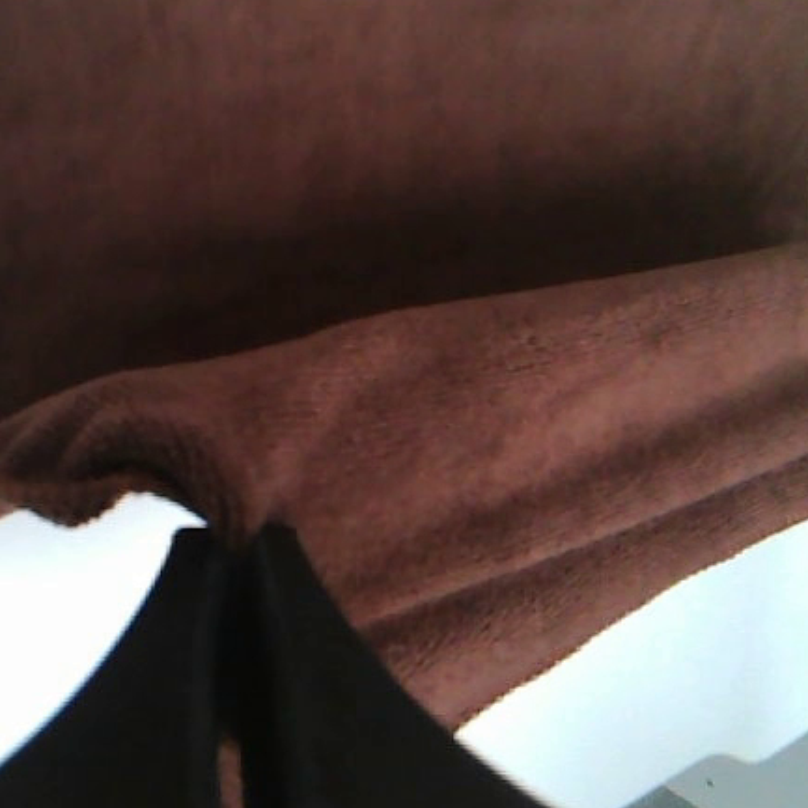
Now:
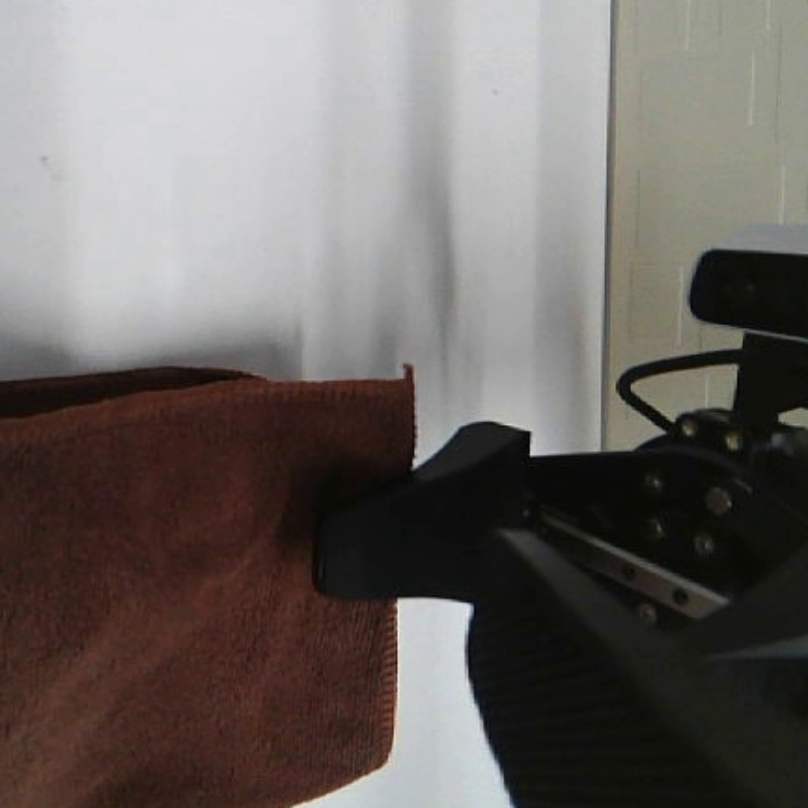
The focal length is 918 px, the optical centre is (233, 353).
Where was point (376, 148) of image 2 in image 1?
out of view
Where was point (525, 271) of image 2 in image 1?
out of view
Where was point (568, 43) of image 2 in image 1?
out of view
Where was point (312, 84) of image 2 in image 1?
out of view
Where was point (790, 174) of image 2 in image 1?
out of view
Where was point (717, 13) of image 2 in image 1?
out of view
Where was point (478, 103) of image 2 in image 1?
out of view
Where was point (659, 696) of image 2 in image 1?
on the gripper
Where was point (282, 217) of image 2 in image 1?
out of view
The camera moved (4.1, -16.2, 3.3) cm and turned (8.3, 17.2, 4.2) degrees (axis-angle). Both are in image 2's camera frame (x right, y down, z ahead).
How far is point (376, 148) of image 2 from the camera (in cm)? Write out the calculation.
Same point in image 1: out of view, so can't triangulate
Estimated depth ≈ 31.8 cm
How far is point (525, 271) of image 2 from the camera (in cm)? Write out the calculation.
Same point in image 1: out of view, so can't triangulate
Estimated depth ≈ 41.3 cm
